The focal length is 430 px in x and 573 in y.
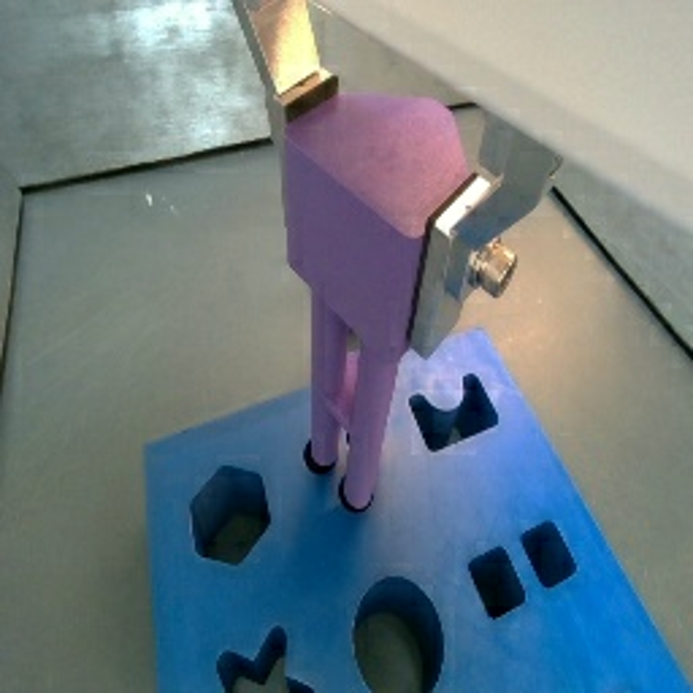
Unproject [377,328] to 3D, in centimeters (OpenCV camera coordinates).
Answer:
(1.4, -0.6, 15.5)

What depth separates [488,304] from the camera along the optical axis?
378 millimetres

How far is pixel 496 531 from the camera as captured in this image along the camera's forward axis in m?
0.226

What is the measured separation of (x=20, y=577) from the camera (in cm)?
25.0

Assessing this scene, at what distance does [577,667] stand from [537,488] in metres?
0.068

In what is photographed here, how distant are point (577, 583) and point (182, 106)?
18.56 inches

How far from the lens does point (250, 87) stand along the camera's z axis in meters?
0.472

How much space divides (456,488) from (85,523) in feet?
0.755

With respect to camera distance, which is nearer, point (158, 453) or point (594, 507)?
point (158, 453)

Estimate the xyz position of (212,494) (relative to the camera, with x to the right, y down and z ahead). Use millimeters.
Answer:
(-72, 62, 241)

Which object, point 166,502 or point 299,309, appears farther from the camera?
point 299,309

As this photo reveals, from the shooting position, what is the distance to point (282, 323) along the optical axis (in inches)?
14.04

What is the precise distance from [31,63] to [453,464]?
1.602ft

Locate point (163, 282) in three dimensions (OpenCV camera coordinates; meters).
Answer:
(-0.154, -0.044, 0.372)

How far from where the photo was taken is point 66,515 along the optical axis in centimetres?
26.9

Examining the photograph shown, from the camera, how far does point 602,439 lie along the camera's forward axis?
316 millimetres

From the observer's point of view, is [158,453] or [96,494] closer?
[158,453]

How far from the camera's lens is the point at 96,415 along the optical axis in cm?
30.5

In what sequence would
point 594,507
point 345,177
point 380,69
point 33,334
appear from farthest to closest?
1. point 380,69
2. point 33,334
3. point 594,507
4. point 345,177

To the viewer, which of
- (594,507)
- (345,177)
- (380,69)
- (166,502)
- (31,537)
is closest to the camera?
(345,177)

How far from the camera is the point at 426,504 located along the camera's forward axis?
0.231 meters

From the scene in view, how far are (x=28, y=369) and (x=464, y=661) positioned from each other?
33.6cm
